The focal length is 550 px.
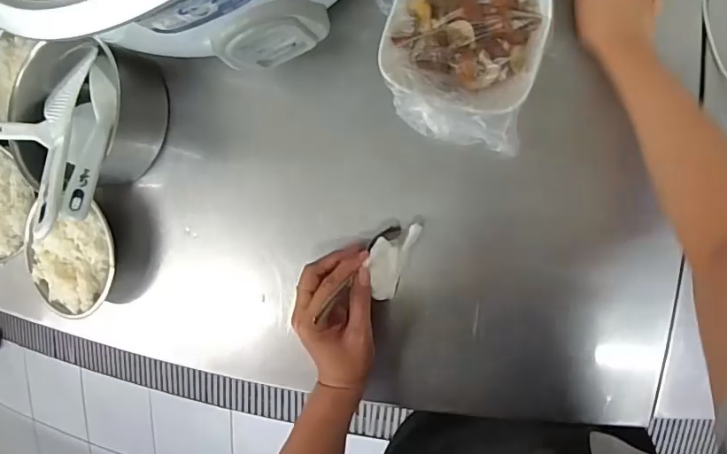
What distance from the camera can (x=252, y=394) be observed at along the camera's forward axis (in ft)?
5.533

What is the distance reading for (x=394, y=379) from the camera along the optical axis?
0.563 meters

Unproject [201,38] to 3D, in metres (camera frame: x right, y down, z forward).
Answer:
(-0.145, -0.160, 0.442)

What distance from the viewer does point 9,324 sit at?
176.5 centimetres

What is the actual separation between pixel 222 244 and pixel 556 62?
41.2cm

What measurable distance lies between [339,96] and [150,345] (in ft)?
1.211

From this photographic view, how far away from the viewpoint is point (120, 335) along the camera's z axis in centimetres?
63.0

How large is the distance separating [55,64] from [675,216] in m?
0.638

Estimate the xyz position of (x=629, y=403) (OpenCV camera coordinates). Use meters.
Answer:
(0.286, 0.199, 0.527)

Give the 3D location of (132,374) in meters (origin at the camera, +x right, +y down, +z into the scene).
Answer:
(-0.808, 0.501, 1.710)

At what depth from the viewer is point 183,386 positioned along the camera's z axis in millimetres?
1709

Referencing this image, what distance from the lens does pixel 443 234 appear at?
55.7 centimetres

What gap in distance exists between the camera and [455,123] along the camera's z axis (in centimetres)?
47.6

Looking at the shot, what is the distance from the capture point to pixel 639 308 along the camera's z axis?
20.54 inches

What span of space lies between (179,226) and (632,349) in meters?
0.529

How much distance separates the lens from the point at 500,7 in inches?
18.98
